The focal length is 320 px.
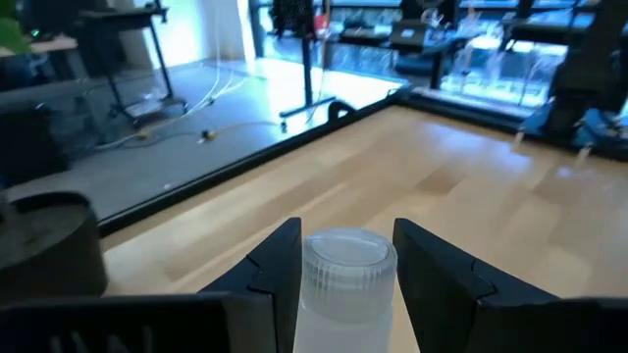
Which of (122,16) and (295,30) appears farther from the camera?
(122,16)

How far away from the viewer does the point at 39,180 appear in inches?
88.78

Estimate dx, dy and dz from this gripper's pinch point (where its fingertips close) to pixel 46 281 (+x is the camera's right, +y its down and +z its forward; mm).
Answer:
(-257, 74, 178)

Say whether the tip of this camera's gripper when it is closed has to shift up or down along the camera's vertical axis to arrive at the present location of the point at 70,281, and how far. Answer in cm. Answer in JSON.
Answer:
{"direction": "down", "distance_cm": 8.1}

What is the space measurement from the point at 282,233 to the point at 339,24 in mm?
2885

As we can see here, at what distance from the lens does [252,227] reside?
0.441 m

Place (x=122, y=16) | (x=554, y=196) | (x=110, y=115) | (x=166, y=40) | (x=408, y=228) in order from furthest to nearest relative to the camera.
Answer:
(x=166, y=40)
(x=110, y=115)
(x=122, y=16)
(x=554, y=196)
(x=408, y=228)

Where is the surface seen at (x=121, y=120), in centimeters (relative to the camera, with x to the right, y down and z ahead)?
(-195.1, -59.5, 314.0)

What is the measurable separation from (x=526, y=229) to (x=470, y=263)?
0.423 metres

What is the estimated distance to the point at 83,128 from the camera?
2844 millimetres

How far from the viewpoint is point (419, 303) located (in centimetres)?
8.1

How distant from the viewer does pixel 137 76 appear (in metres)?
3.617

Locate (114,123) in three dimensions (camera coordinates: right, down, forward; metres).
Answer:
(-1.991, -0.557, 3.093)

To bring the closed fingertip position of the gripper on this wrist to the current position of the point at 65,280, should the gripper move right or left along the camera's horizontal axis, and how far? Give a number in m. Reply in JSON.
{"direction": "left", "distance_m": 0.251}

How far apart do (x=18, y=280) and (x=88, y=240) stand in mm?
59

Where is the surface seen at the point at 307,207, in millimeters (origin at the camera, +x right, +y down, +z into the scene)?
(-14, 41, 476)

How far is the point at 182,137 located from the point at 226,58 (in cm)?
251.5

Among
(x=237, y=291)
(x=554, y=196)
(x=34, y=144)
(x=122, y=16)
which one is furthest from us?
(x=122, y=16)

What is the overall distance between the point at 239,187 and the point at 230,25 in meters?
4.785

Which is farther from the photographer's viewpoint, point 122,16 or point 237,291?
point 122,16

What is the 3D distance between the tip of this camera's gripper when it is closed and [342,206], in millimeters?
367

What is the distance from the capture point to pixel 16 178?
88.20 inches

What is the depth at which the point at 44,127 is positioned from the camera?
2.293m

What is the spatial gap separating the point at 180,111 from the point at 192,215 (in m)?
3.179

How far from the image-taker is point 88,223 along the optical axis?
313 millimetres

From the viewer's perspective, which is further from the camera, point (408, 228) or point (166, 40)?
point (166, 40)

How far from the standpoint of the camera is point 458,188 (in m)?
0.503
